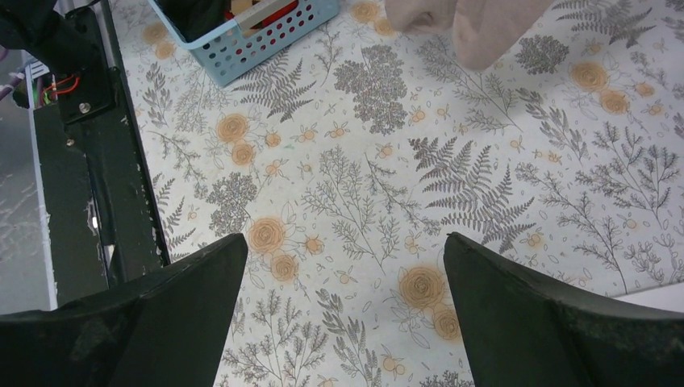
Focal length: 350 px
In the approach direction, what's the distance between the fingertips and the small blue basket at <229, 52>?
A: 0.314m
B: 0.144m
A
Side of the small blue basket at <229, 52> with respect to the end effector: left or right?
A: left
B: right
A
